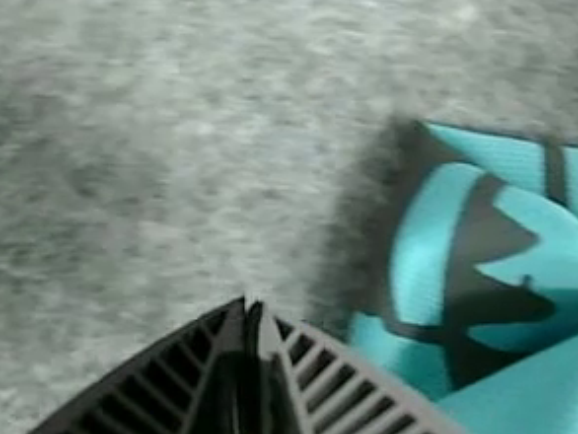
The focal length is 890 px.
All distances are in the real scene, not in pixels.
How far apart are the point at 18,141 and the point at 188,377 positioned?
6.7cm

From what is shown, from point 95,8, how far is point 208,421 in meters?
0.085

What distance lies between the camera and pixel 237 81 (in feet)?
0.533

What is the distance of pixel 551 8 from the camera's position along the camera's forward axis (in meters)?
0.167

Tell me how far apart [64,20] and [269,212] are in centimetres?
5.1

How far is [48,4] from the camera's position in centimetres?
16.2

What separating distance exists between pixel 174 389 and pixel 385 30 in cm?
8.4

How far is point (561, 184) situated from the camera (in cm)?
15.8

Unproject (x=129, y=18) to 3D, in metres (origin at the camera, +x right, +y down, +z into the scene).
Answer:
(-0.029, -0.036, 0.163)

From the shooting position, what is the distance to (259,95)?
0.533 ft

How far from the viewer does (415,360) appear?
150 mm

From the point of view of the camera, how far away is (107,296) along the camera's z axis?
0.520ft

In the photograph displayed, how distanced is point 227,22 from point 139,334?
0.059 meters

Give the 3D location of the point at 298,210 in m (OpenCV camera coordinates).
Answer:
(0.002, -0.001, 0.161)

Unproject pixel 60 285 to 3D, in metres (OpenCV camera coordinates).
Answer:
(-0.041, 0.012, 0.158)

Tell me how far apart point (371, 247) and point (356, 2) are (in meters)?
0.046

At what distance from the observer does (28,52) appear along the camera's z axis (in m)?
0.161

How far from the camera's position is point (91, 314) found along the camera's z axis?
15.8 cm
